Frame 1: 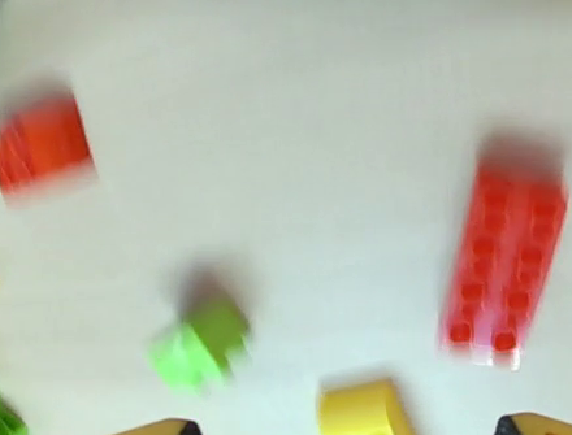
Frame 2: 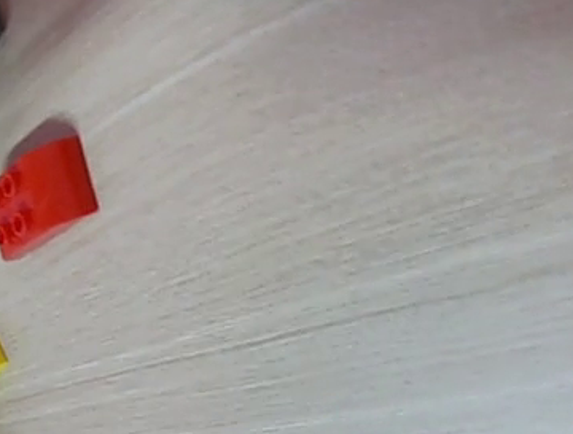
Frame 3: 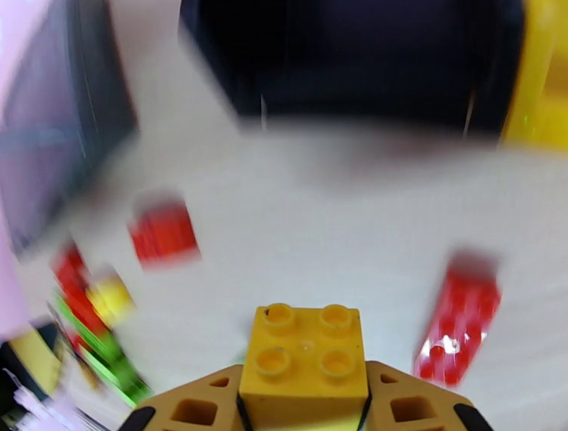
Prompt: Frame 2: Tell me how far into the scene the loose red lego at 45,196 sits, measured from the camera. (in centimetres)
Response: It's about 24.6 cm away.

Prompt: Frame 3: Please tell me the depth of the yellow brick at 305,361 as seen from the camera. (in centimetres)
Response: It's 7.5 cm away.

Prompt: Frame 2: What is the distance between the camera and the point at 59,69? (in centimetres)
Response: Close to 25.7 cm.

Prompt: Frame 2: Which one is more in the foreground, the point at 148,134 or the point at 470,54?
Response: The point at 470,54 is closer.

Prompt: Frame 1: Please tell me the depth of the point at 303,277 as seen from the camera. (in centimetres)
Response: That's 21.5 cm.

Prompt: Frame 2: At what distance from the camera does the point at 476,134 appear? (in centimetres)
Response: 17.0 cm.

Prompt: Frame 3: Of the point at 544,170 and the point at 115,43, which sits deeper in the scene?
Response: The point at 115,43 is deeper.

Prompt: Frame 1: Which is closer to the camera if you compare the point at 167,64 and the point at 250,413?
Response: The point at 167,64 is in front.

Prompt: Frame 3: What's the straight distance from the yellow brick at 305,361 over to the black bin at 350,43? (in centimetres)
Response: It comes to 15.0 cm.

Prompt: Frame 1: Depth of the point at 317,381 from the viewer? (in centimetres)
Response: 22.9 cm from the camera.

